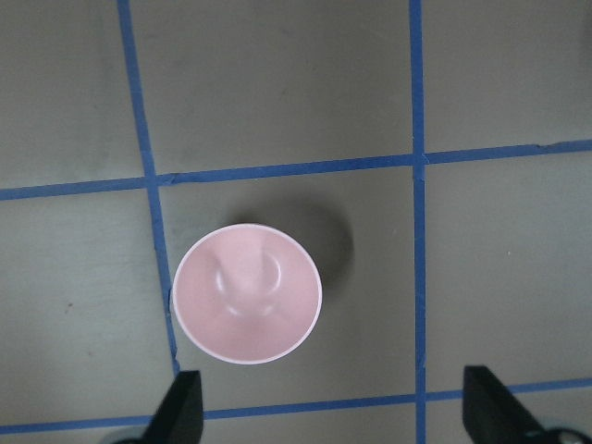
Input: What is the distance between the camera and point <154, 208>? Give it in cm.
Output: Roughly 38.0 centimeters.
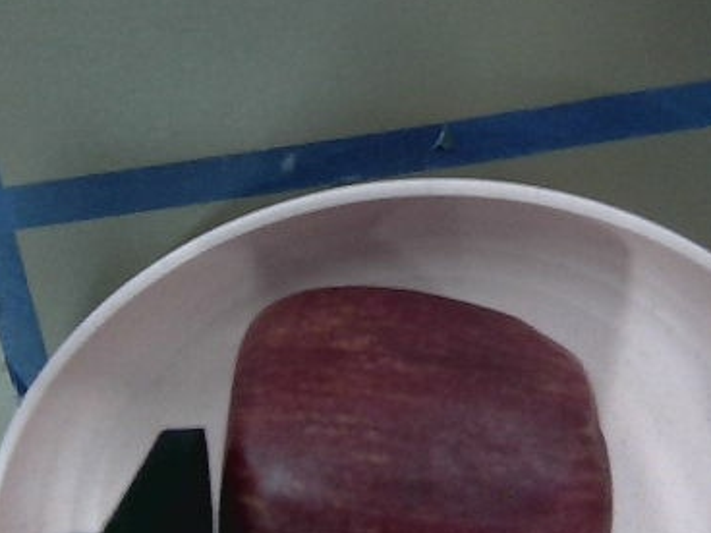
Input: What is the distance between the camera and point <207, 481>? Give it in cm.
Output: Roughly 14.5 centimeters.
